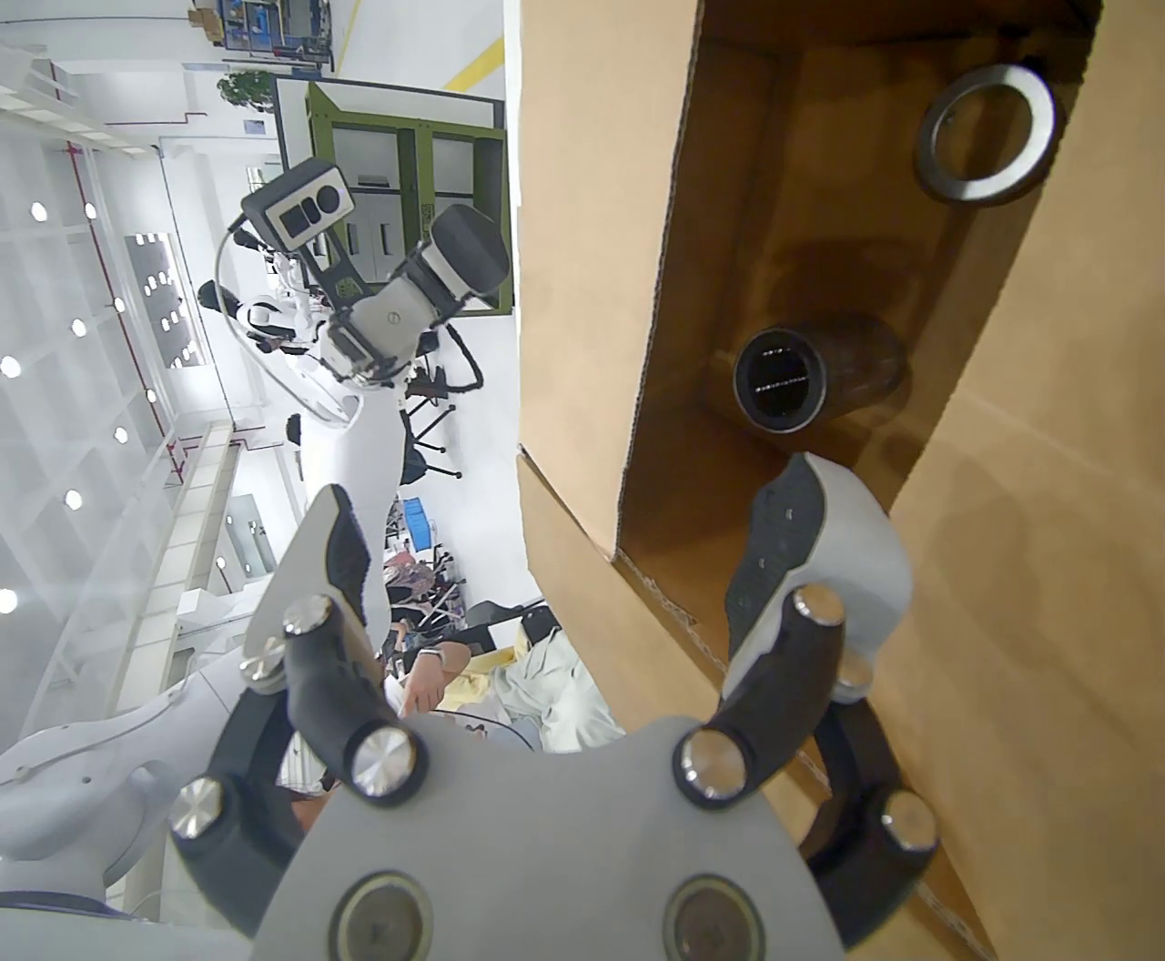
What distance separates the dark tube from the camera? 18.6 centimeters
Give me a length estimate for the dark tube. 8.4 centimeters
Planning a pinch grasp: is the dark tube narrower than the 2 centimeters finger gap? No
